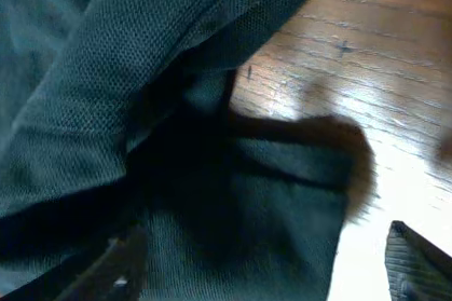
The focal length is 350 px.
**Question:** Find the distance between the black garment at x=94, y=23 and the camera. Tell me briefly.
**Answer:** Its depth is about 8.6 cm.

**Question:** How do I reposition the tool tip sideways and up or down so it's aimed at the black garment at x=94, y=23? Tell me briefly.
**Answer:** Go 4.2 cm left and 5.7 cm up.

